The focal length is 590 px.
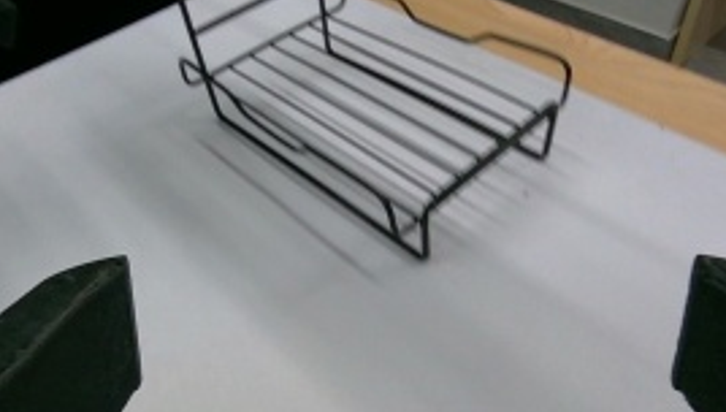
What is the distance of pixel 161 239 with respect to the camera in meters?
0.343

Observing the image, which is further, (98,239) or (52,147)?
(52,147)

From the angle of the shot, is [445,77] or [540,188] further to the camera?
[445,77]

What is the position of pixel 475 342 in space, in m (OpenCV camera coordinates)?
(0.053, 0.065, 0.278)

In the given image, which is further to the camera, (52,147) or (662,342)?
(52,147)

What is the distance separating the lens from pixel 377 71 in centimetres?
44.1

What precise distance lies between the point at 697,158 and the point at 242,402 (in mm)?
291

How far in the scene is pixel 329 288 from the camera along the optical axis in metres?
0.307

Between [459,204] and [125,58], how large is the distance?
1.039ft

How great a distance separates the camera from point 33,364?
66 millimetres

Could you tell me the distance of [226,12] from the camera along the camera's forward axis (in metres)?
0.523

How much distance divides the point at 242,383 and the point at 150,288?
8.4cm

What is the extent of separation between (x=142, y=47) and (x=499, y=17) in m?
0.305

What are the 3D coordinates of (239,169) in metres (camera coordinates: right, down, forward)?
(-0.080, -0.023, 0.381)

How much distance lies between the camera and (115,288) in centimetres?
8.5

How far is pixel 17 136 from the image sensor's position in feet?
1.396

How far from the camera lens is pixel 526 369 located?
0.266 metres

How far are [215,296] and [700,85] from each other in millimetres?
365

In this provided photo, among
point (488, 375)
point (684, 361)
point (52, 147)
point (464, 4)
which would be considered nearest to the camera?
point (684, 361)

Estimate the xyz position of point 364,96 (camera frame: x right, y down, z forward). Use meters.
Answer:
(0.001, -0.077, 0.422)

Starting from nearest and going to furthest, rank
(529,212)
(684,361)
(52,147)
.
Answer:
(684,361) → (529,212) → (52,147)

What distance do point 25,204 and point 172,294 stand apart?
139 mm

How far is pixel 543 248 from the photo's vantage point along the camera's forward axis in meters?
0.314
